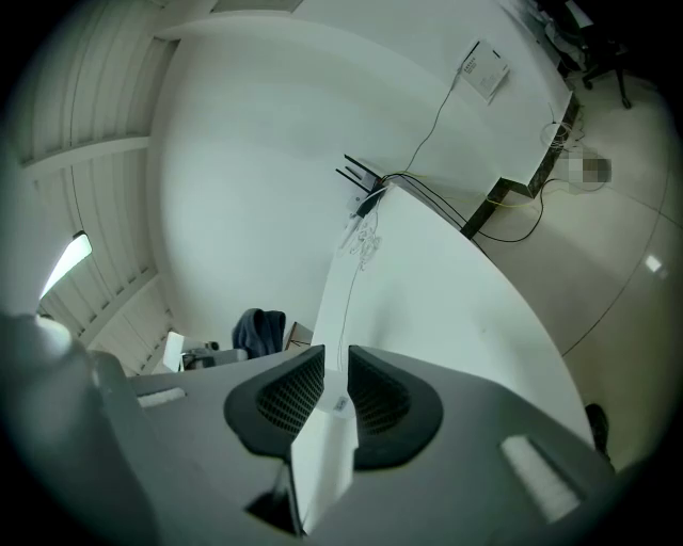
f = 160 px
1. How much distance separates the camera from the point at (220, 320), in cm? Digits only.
169.0
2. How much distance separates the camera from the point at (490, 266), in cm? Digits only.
12.7
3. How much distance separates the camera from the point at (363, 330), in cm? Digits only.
30.5
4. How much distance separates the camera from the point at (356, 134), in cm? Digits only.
69.1
